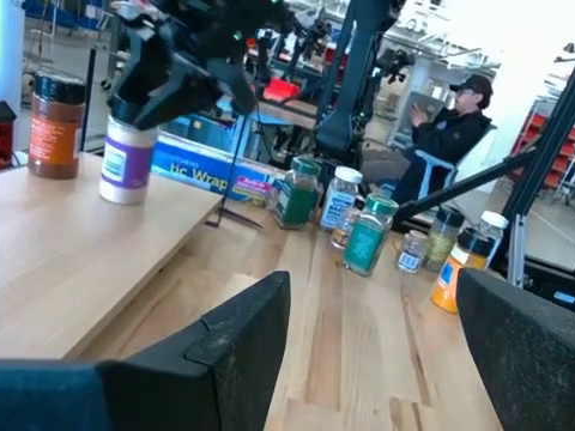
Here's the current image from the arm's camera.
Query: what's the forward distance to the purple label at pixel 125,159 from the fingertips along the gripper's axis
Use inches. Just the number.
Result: 11.7
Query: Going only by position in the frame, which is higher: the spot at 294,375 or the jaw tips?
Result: the jaw tips
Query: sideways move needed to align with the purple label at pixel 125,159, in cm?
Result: left 22.7
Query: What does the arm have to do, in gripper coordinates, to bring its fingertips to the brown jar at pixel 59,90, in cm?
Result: left 28.4, up 4.6, forward 30.4
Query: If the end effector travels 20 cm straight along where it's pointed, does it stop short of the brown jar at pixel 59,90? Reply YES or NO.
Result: YES
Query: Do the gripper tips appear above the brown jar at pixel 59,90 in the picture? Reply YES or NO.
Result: NO
